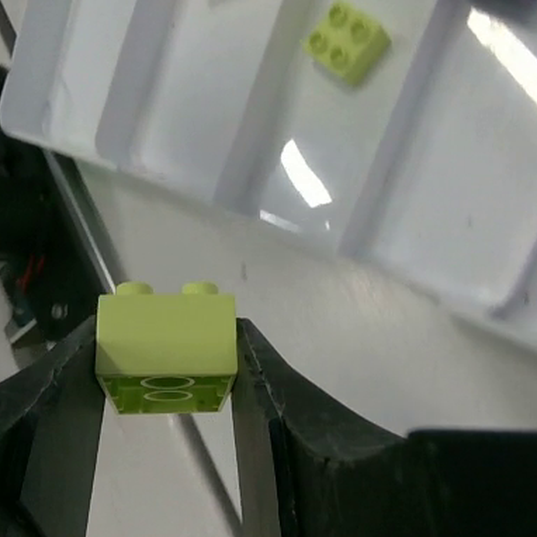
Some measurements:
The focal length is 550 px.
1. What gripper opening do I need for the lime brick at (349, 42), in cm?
3.6 centimetres
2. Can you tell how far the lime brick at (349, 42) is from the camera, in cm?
28.9 centimetres
